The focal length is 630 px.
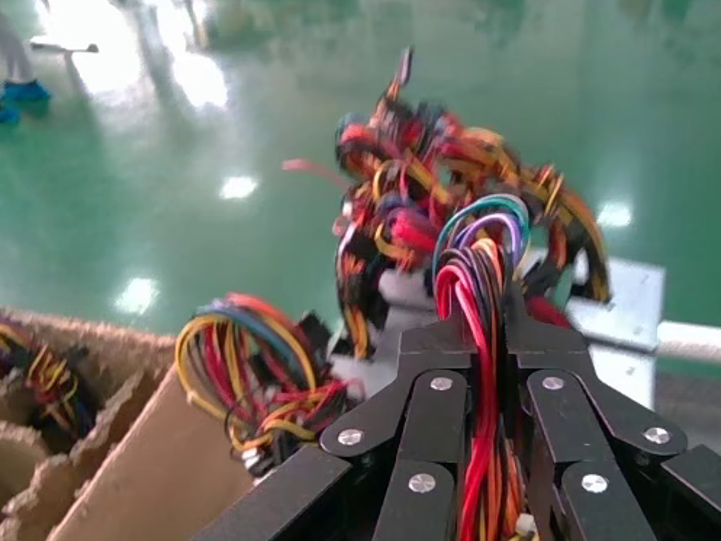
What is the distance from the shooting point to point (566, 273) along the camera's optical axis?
42.4cm

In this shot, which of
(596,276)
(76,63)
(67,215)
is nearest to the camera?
(596,276)

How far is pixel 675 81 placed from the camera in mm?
3319

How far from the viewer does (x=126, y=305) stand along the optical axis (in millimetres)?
2236

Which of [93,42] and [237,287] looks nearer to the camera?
[237,287]

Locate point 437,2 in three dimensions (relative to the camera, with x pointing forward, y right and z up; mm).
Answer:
(4689, 576, 1976)

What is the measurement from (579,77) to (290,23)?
2.02 metres

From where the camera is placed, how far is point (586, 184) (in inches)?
107.23

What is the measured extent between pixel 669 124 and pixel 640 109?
7.63 inches

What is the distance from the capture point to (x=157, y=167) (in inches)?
117.77

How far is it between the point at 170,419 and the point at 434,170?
0.878 feet

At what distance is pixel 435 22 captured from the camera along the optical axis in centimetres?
438.8

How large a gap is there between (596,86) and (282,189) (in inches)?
74.55

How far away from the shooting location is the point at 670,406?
0.51 meters

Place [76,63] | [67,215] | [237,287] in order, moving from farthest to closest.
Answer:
[76,63] > [67,215] > [237,287]

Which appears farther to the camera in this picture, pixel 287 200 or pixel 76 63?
pixel 76 63

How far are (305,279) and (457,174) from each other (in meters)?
1.84

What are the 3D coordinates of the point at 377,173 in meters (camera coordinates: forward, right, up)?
(0.385, 0.012, 0.058)

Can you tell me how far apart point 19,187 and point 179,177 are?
0.70 metres

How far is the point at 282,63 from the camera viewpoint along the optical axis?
386.6 cm

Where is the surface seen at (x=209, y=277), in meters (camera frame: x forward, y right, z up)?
(2.303, -0.518, -0.028)

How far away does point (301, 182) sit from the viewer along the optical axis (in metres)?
2.76
